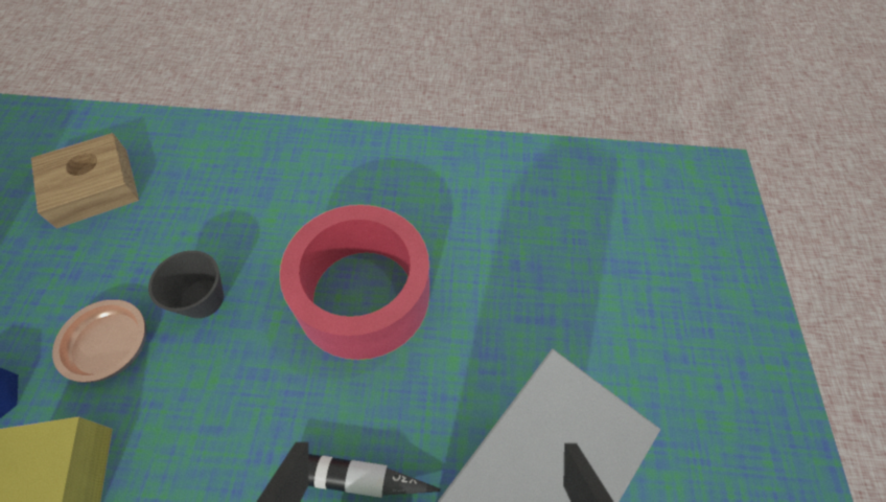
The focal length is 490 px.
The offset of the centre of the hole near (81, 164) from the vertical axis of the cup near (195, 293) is 162 mm.
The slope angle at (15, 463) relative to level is 0°.
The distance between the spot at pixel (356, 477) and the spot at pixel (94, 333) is 222 mm.
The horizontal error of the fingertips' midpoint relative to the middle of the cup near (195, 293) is 225 mm.
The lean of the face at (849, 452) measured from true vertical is 90°.
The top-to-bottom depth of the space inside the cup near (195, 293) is 29 mm.
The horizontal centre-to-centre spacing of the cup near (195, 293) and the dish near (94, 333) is 69 mm.
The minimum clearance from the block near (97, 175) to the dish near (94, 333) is 92 mm.
